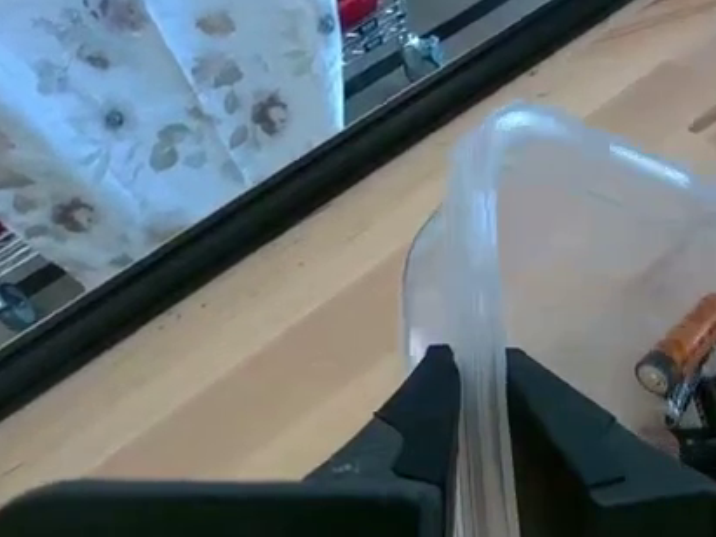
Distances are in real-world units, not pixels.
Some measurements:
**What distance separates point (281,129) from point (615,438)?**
50.5 inches

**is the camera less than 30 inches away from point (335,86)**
no

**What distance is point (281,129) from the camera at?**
50.8 inches

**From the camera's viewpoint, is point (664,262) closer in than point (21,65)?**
yes

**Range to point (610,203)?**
7.6 inches

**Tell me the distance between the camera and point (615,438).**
2.7 inches

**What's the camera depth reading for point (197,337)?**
11.0 inches

